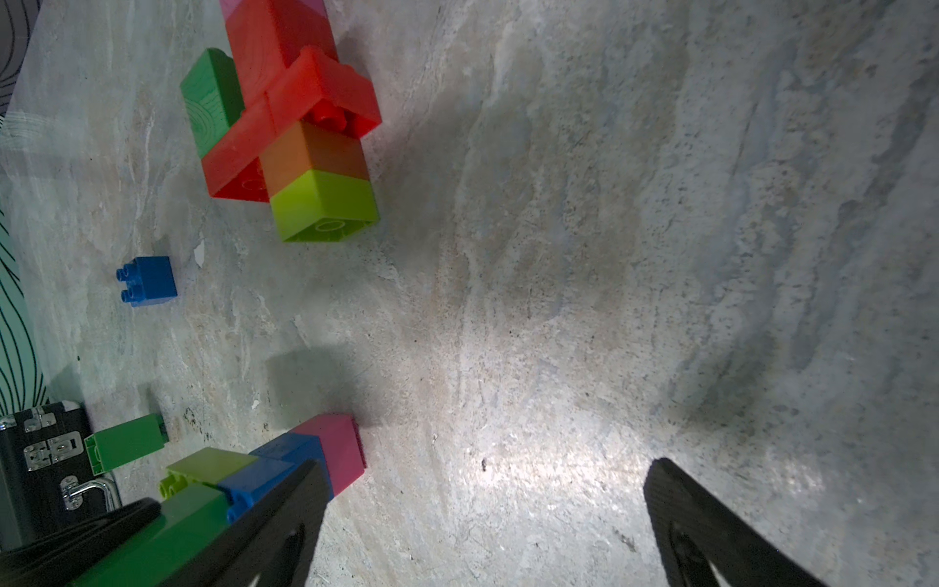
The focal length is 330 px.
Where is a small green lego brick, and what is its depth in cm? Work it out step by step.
Position in the image: (324, 206)
Edge pixels: (274, 219), (372, 191)
Apparent size = √((372 − 274)² + (219 − 191)²) = 102 px
True size ≈ 4.4 cm
Distance = focal length × true size ÷ apparent size = 330 × 4.4 ÷ 102 = 14.2 cm
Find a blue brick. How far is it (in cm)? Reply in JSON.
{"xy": [148, 272], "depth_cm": 25.7}
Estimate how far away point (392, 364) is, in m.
0.167
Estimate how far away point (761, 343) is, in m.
0.100
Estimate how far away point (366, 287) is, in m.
0.170
